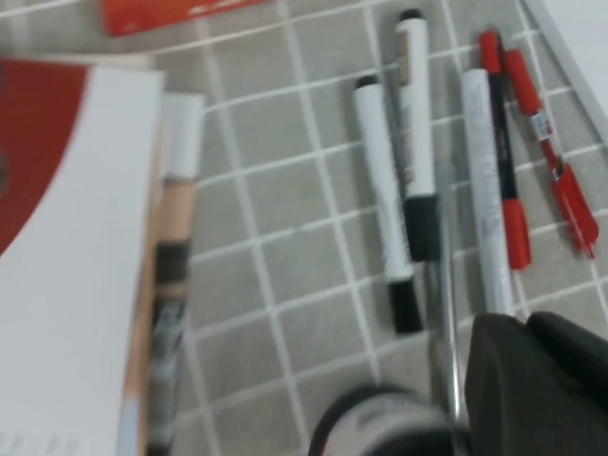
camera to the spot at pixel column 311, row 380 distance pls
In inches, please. It's roughly 12.6 inches from the lens.
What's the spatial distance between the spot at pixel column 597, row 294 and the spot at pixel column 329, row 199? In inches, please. 6.7 inches or so.
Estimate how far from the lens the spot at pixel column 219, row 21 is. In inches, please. Close to 13.0 inches.
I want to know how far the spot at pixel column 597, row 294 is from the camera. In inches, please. Approximately 13.5 inches.
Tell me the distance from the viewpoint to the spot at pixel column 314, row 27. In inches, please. Around 13.3 inches.
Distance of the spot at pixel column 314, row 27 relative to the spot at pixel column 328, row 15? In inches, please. Somewhere around 0.4 inches.
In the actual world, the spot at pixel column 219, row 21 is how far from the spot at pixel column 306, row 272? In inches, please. Just about 6.0 inches.
